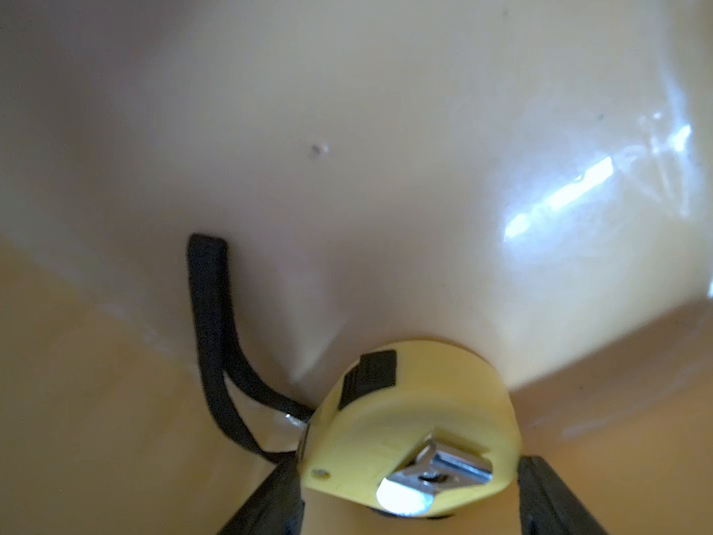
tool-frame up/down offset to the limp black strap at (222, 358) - 3cm up
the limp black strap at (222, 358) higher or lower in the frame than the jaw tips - higher
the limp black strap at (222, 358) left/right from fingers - 5cm left
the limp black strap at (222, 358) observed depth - 9cm
